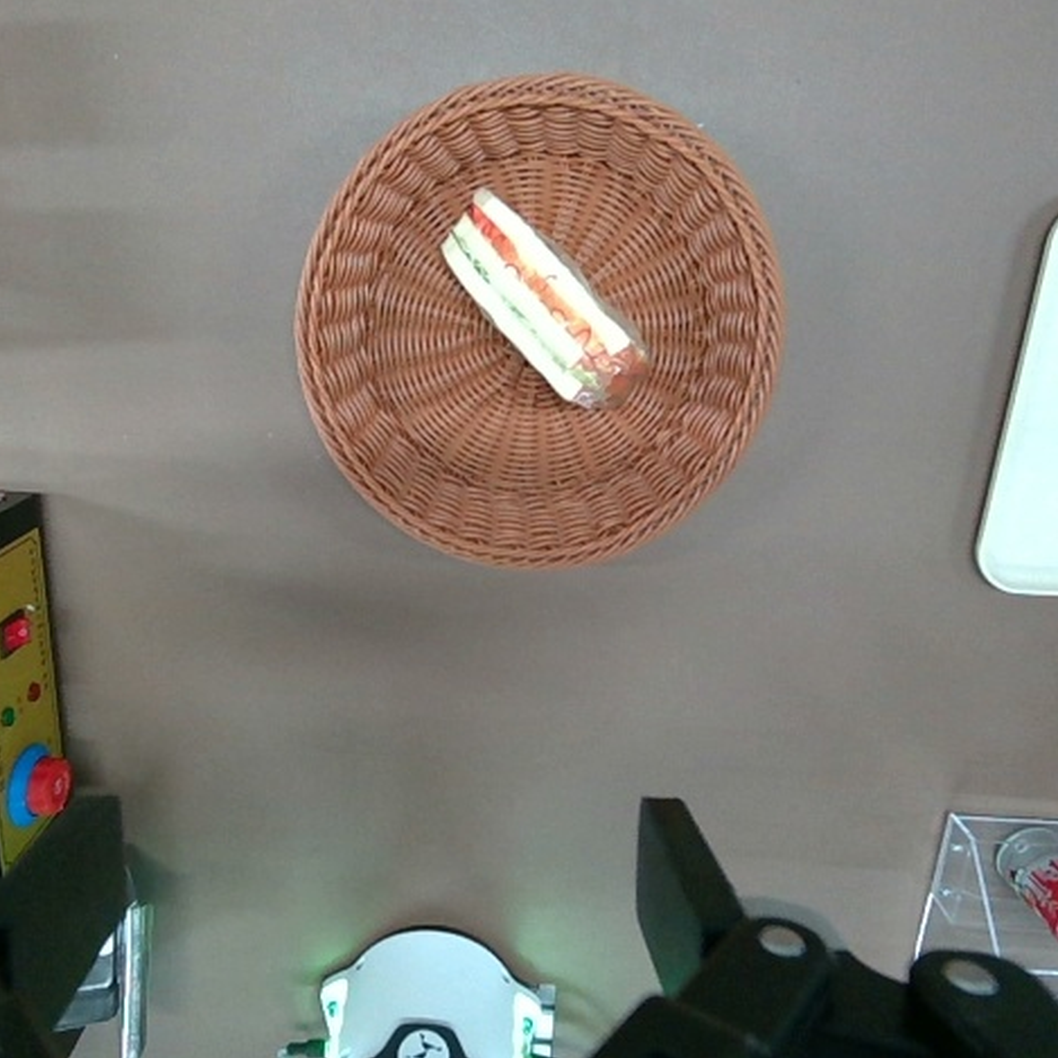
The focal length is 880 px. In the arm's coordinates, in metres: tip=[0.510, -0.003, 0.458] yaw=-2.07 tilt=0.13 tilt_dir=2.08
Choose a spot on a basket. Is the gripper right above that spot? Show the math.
Basket: pixel (402, 452)
Going straight down, the gripper lands at: (475, 427)
Error right in the image ≈ -0.050 m
Error up in the image ≈ -0.016 m
Image right, in the arm's axes = (cos(yaw), sin(yaw)) = (cos(-2.07), sin(-2.07)) = (-0.479, -0.878)
Image up, in the arm's axes = (-sin(yaw), cos(yaw)) = (0.878, -0.479)
Move = error right × image right + error up × image up = -0.050 × (-0.479, -0.878) + (-0.016) × (0.878, -0.479) = (0.010, 0.052) m
New position = tip + move = (0.510, -0.003) + (0.010, 0.052) = (0.520, 0.049) m
Length of the move = √(0.010² + 0.052²) = 0.053 m
Lined up (within 0.02 m)? 0.053 ≥ 0.02, so no
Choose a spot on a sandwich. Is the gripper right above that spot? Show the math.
Sandwich: pixel (540, 301)
Going straight down, the gripper lands at: (475, 427)
Error right in the image ≈ 0.040 m
Error up in the image ≈ 0.084 m
Image right, in the arm's axes = (cos(yaw), sin(yaw)) = (cos(-2.07), sin(-2.07)) = (-0.479, -0.878)
Image up, in the arm's axes = (-sin(yaw), cos(yaw)) = (0.878, -0.479)
Move = error right × image right + error up × image up = 0.040 × (-0.479, -0.878) + 0.084 × (0.878, -0.479) = (0.055, -0.075) m
New position = tip + move = (0.510, -0.003) + (0.055, -0.075) = (0.565, -0.078) m
Length of the move = √(0.055² + (-0.075)²) = 0.093 m
Lined up (within 0.02 m)? 0.093 ≥ 0.02, so no
